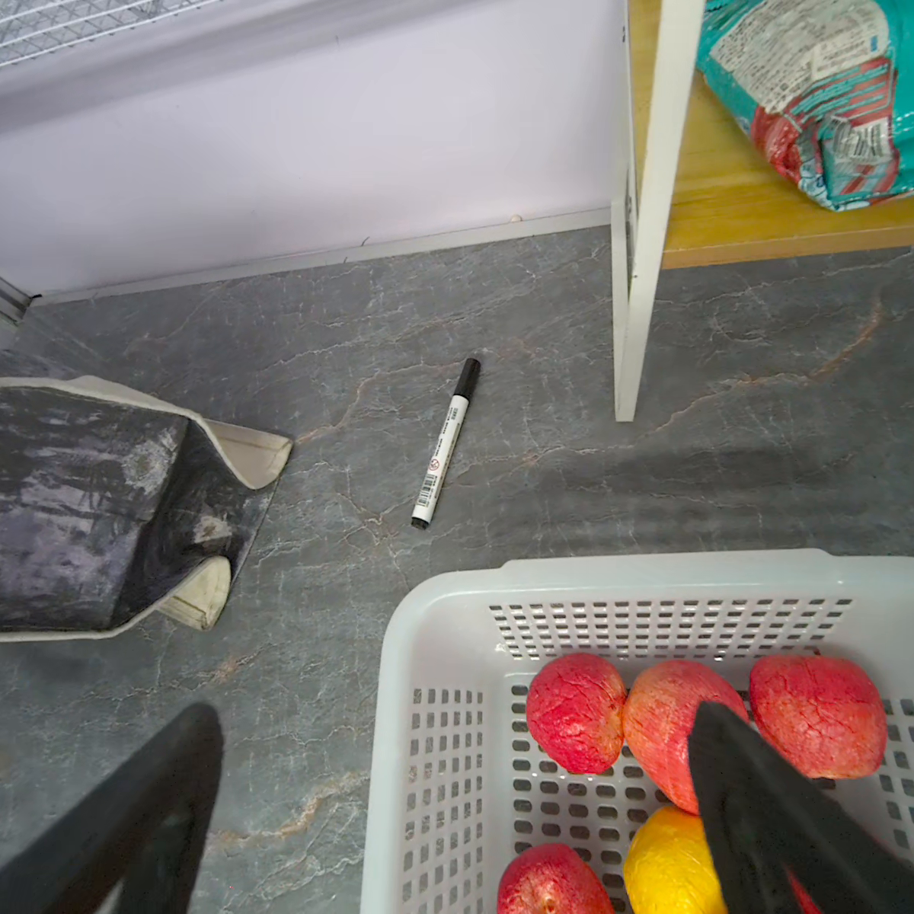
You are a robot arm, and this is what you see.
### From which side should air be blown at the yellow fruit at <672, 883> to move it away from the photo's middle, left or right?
Left.

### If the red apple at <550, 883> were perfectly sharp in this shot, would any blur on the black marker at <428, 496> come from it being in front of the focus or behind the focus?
Behind the focus.

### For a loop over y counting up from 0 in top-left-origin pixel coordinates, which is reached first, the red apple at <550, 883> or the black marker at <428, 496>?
The black marker.

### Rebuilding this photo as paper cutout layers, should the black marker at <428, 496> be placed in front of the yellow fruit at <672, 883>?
No.

